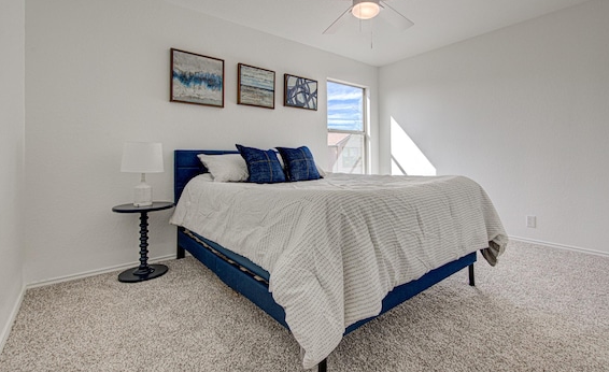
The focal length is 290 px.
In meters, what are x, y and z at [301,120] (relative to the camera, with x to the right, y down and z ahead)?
(-0.03, -0.87, 3.89)

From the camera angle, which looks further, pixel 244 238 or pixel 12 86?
pixel 12 86

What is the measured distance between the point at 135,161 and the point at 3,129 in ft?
2.43

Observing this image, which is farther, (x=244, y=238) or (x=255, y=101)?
(x=255, y=101)

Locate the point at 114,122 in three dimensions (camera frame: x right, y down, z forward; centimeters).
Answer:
(-165, -56, 265)

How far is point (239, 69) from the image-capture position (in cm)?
331

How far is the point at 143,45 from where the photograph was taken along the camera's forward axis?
2777 mm

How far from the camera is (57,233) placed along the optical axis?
96.1 inches

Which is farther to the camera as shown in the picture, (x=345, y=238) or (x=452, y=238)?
(x=452, y=238)

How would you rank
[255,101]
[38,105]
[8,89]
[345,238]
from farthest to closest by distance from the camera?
[255,101], [38,105], [8,89], [345,238]

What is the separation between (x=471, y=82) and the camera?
12.0 ft

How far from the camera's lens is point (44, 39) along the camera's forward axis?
7.77 feet

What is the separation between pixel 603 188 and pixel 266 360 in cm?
346

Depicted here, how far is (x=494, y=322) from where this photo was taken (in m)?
1.63

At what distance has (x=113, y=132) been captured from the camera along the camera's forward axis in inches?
104

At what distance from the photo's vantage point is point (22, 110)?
87.6 inches

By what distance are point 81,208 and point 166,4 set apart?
6.65 ft

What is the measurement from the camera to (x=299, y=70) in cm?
383

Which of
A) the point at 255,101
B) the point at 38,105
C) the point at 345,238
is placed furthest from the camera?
the point at 255,101

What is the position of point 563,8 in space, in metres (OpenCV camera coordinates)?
(2.67, -1.83, 2.87)

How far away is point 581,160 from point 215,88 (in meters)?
3.85

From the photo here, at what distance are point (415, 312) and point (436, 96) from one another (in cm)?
329

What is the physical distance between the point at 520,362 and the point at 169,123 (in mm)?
3157
